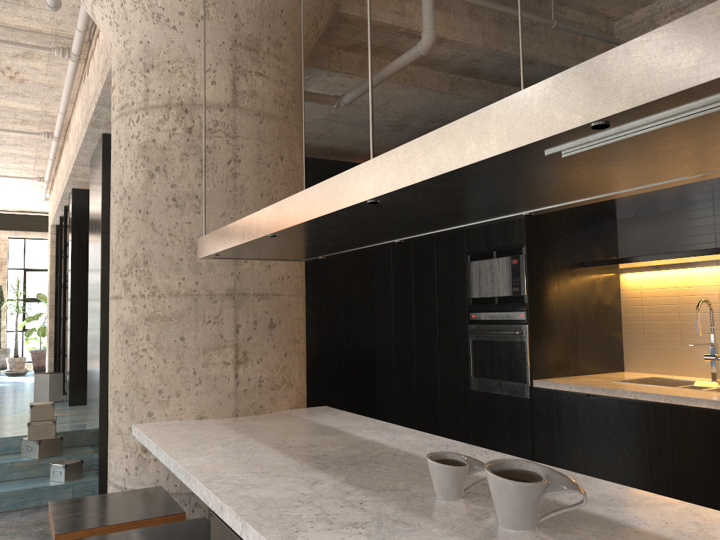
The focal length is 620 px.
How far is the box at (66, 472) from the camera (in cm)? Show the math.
Opposite edges: (49, 470), (82, 470)
Actual span: about 26.9 cm
Span in pixels = 82 - 49 = 33 px
Distance = focal length * actual span / span in pixels = 620 * 26.9 / 33 = 505.4 cm
